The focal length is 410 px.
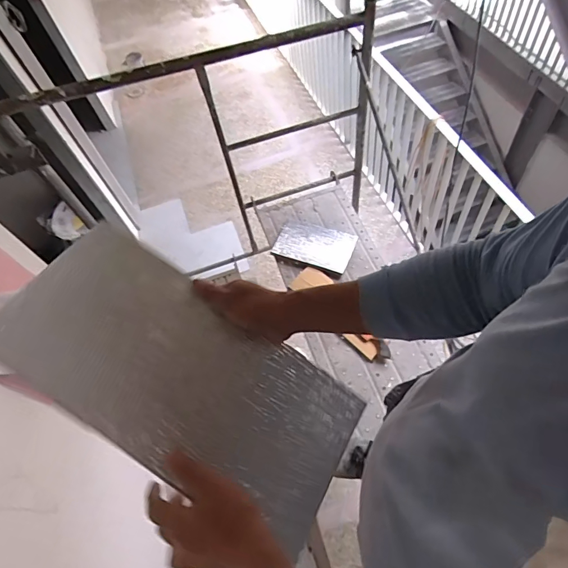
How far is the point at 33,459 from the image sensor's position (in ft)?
3.522

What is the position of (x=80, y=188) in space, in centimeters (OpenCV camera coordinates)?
(-115.8, -55.7, 240.0)

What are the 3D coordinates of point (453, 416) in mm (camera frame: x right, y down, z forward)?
(120, 93, 293)

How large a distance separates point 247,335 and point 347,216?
1.287 m

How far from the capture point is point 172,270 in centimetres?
55.7

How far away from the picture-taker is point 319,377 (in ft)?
1.819

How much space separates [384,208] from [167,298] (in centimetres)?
231.5

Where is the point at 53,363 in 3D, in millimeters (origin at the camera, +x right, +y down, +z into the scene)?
(-252, 85, 484)

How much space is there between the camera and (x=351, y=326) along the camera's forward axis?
0.498 m

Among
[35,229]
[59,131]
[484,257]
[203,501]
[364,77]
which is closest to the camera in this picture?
[484,257]

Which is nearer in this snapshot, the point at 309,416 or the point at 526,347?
the point at 526,347

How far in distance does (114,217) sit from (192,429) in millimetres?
2454

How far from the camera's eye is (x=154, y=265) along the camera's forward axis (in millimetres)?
556

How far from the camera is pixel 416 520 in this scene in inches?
11.00

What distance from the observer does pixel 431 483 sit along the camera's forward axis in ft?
0.938

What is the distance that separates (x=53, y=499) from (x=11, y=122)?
1065 millimetres

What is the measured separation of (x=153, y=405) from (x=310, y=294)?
0.217 metres

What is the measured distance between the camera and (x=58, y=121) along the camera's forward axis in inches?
85.72

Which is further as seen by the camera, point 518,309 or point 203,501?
point 203,501

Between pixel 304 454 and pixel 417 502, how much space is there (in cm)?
25.4

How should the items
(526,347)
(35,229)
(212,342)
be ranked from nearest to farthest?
(526,347) < (212,342) < (35,229)

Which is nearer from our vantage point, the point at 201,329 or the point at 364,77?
the point at 201,329

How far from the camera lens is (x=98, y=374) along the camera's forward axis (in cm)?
49.3
